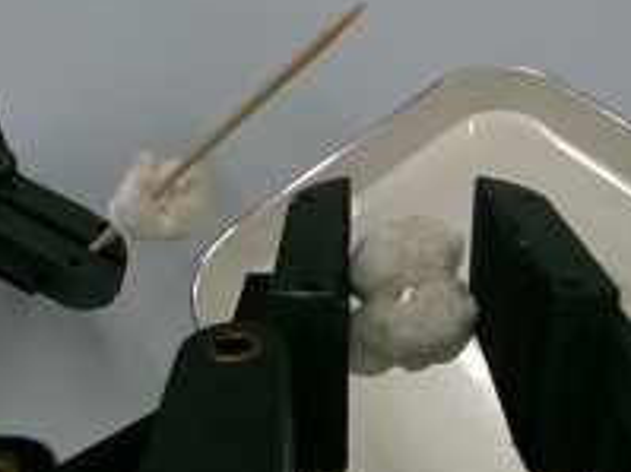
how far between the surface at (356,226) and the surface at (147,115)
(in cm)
13.3 cm
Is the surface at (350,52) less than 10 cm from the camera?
no
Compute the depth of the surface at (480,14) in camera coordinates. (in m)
0.304 m
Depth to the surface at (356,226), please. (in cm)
25.1 cm
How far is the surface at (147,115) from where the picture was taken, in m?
0.328 m
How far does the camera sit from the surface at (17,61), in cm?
38.9 cm
